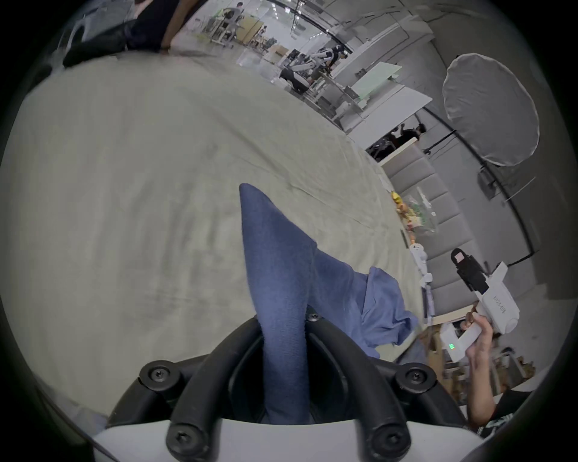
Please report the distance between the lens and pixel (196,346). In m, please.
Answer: Maybe 0.131 m.
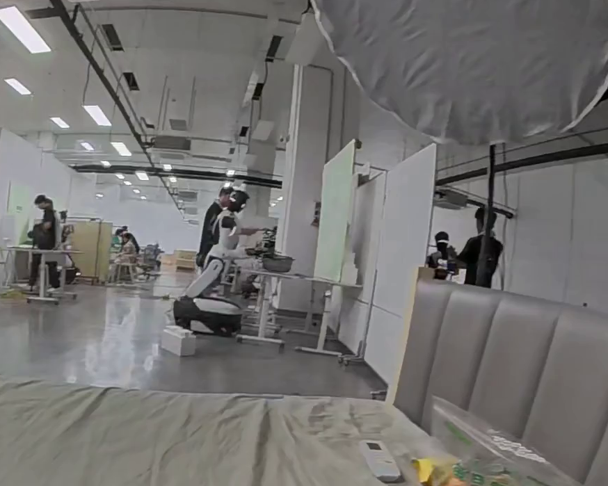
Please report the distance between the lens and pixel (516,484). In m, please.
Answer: Maybe 0.380 m.
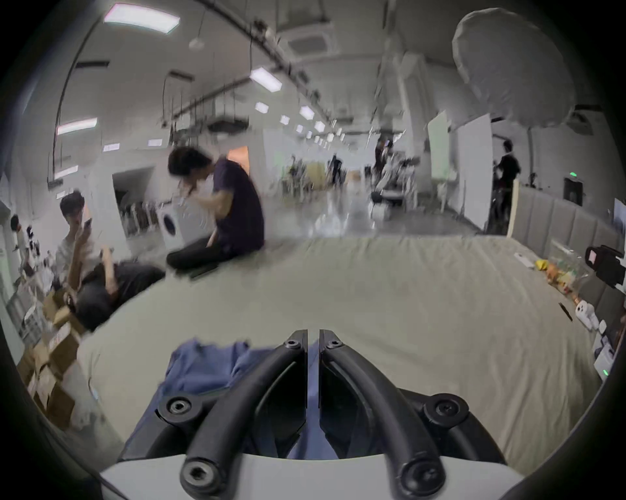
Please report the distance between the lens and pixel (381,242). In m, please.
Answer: Maybe 0.821 m.
